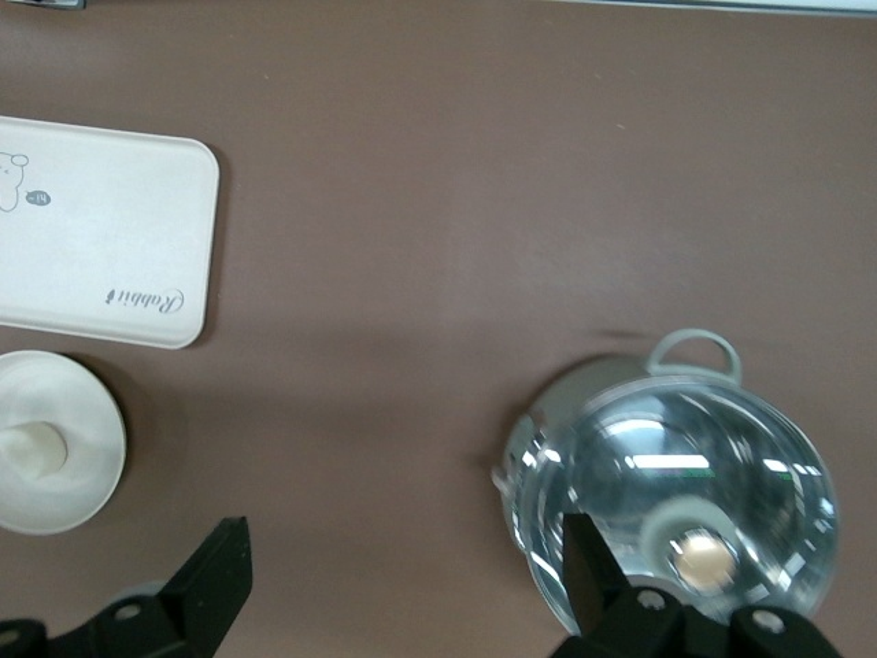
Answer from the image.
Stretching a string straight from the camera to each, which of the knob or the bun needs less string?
the knob

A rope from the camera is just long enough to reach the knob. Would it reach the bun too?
no

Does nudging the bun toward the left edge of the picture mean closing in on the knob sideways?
no

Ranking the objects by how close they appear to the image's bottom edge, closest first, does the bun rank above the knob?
no

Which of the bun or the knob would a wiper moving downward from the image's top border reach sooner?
the bun

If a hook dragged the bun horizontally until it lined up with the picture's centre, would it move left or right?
right

